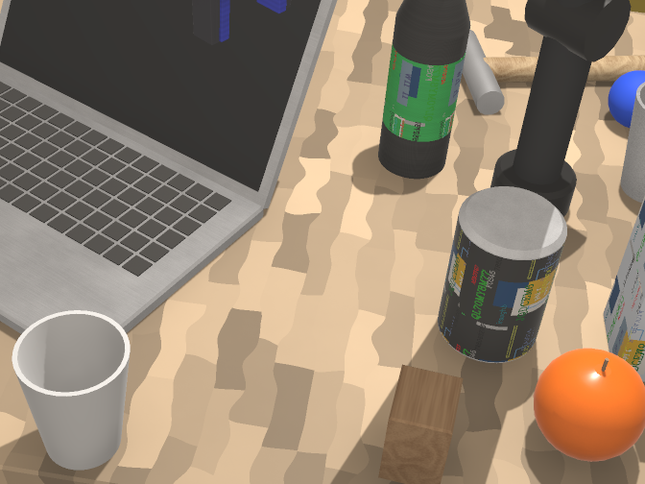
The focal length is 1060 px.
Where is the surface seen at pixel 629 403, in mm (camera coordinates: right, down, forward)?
(193, 102, 659)

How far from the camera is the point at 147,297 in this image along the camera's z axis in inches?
30.24

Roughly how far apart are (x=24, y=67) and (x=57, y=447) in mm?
421

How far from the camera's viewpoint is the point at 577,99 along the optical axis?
80.9cm

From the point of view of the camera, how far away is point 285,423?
70.6cm

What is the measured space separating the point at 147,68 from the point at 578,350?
42.7 centimetres

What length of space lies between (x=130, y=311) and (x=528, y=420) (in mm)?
289

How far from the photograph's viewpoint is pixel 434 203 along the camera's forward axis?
88.8cm

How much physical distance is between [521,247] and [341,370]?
156 millimetres

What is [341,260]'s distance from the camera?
32.59 inches

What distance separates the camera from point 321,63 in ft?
3.39

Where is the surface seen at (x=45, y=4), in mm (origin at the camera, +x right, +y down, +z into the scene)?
(-241, -207, 928)

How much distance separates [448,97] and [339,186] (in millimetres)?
119

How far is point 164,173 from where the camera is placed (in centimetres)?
87.2

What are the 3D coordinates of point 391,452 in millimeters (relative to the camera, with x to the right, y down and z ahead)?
(43, 131, 658)

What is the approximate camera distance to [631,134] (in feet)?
2.90

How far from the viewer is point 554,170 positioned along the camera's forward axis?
2.796 ft
